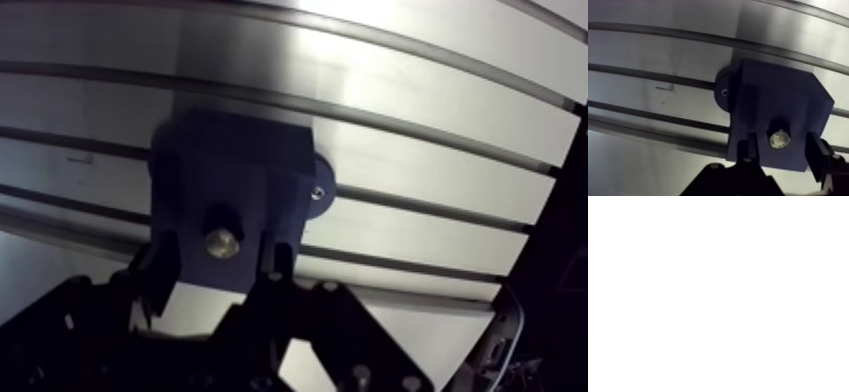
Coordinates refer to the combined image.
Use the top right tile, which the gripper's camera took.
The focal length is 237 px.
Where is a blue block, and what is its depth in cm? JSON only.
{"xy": [779, 98], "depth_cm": 17.3}
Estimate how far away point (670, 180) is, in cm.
30.1
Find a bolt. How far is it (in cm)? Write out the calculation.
Pixel: (777, 138)
Edges: (770, 145), (788, 135)
Size in pixels = sqrt((788 - 770)**2 + (145 - 135)**2) = 21 px
Real size ~ 1.6 cm
Distance from the camera = focal length * real size / size in pixels = 237 * 1.6 / 21 = 18.1 cm
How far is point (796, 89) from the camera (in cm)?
17.9
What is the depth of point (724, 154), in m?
0.280
